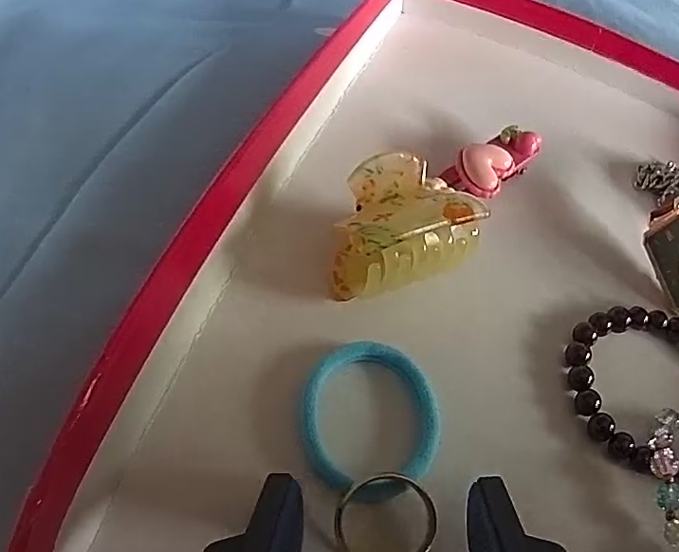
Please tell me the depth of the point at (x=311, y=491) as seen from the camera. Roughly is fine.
0.13 m.
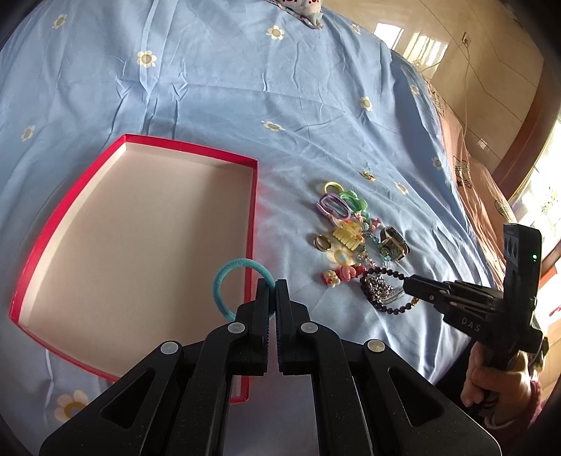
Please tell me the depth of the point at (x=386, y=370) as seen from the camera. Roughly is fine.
0.05 m.
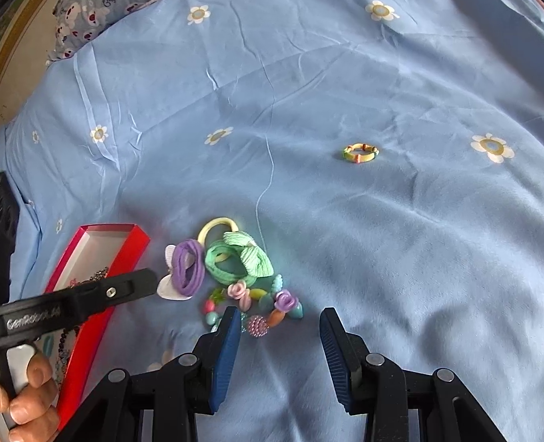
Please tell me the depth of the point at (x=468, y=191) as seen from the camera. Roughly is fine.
0.12 m.
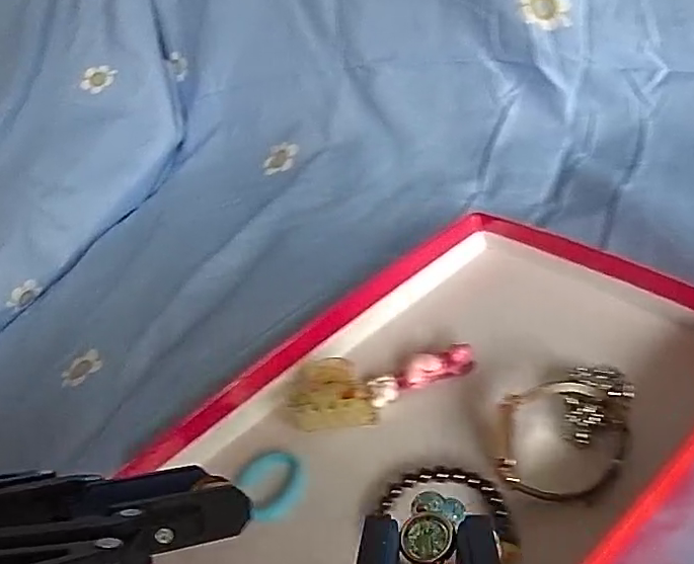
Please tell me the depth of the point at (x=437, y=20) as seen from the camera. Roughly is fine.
0.55 m.
